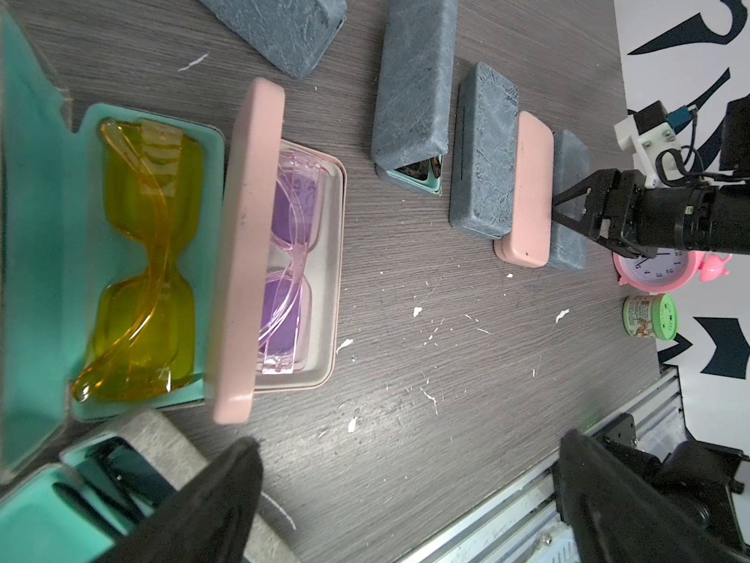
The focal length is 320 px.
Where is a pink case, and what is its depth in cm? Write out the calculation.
Location: (523, 248)
Edges: (518, 264), (546, 125)
Size in the image = sqrt((546 - 518)^2 + (264 - 125)^2) = 142 px
True size: about 16.7 cm
Distance from the camera = focal length * true size / size in the image = 320 * 16.7 / 142 = 37.6 cm
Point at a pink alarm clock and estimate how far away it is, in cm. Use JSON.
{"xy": [656, 275], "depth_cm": 48.5}
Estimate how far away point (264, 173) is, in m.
0.157
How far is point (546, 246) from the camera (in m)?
0.371
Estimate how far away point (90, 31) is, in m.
0.188
